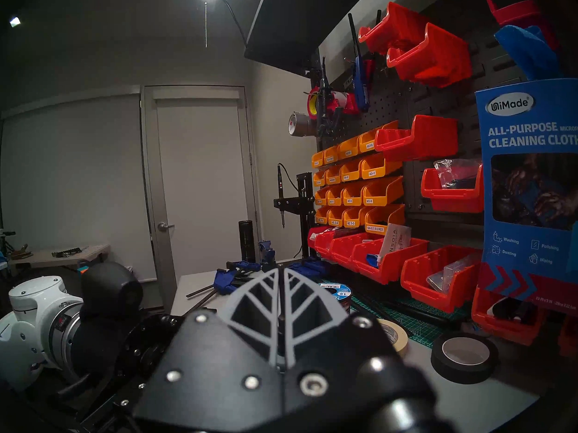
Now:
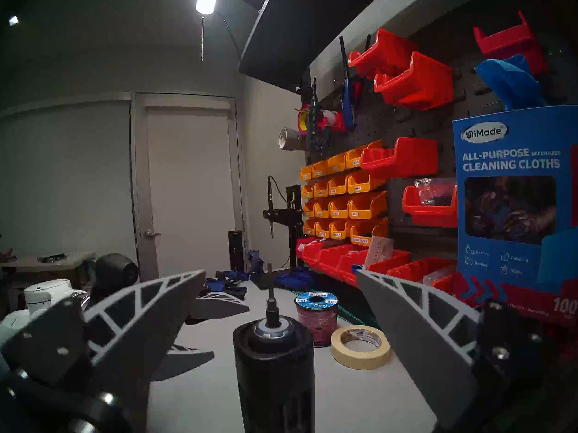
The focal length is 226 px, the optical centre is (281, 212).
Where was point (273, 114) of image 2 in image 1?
[283, 101]
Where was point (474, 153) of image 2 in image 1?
[501, 128]
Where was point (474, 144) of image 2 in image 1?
[501, 118]
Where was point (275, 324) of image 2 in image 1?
moved
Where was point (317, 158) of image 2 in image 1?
[329, 143]
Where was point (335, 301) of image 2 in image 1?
[348, 293]
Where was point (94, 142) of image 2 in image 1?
[105, 137]
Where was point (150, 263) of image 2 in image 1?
[165, 255]
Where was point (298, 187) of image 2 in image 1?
[309, 174]
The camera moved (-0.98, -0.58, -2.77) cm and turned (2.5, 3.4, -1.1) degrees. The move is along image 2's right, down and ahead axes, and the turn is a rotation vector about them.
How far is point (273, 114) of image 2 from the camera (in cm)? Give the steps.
Same point in image 1: (283, 101)
Lens distortion: small
With the camera's turn undone = (283, 101) rotated by (-2.5, -3.4, 1.1) degrees = (272, 113)
Parallax in x = 272 - 273 = -1 px, too small to triangulate
Depth by eye ≈ 160.6 cm
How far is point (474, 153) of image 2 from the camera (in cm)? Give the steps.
Same point in image 1: (501, 128)
Lens distortion: too large to triangulate
Depth by eye ≈ 23.8 cm
